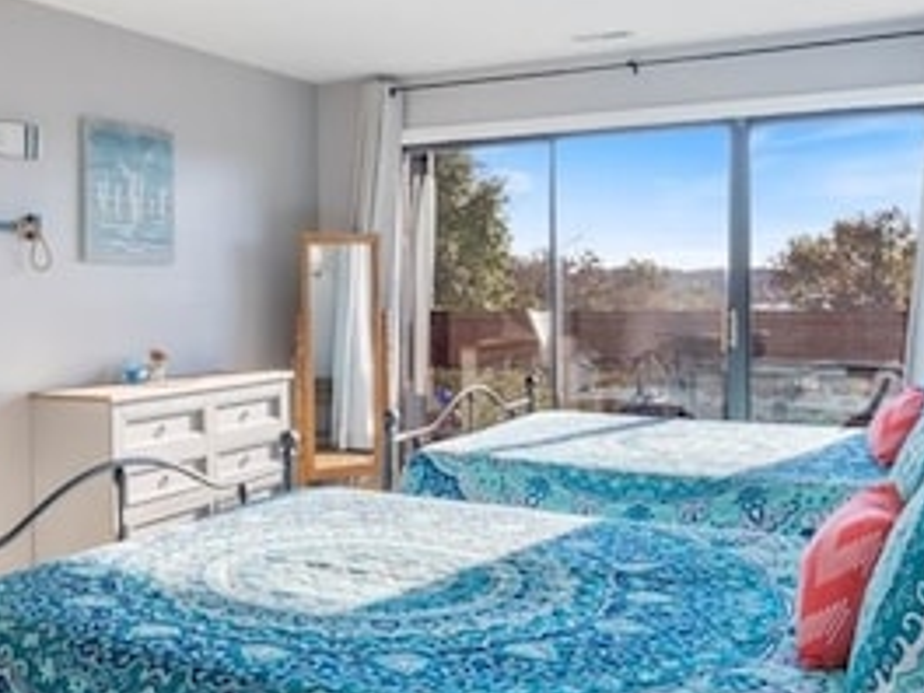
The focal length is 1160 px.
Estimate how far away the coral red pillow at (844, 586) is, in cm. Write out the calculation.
Opposite edges: (872, 485), (806, 669)
Real size ≈ 31.3 cm
Size in pixels = sqrt((872 - 806)^2 + (669 - 485)^2) = 195 px
Depth = focal length * real size / size in pixels = 1160 * 31.3 / 195 = 186.2 cm
